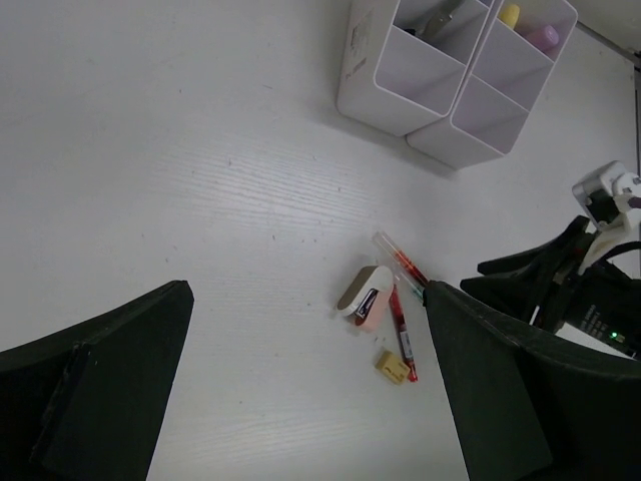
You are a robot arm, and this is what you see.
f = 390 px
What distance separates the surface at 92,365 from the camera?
Roughly 87 mm.
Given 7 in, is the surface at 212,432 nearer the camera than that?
No.
